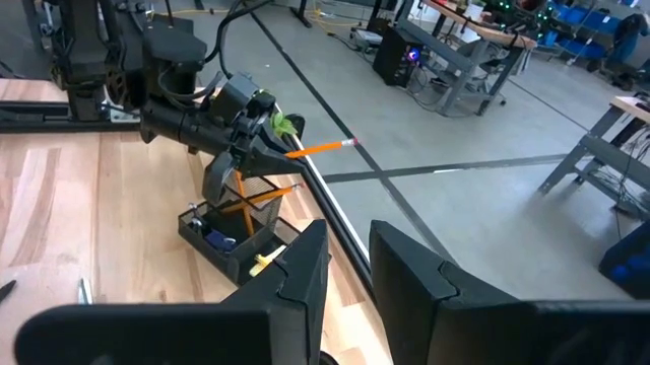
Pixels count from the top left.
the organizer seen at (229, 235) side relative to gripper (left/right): left
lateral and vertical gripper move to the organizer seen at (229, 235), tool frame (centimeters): 15 left and 20 down
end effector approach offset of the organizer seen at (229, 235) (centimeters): 34
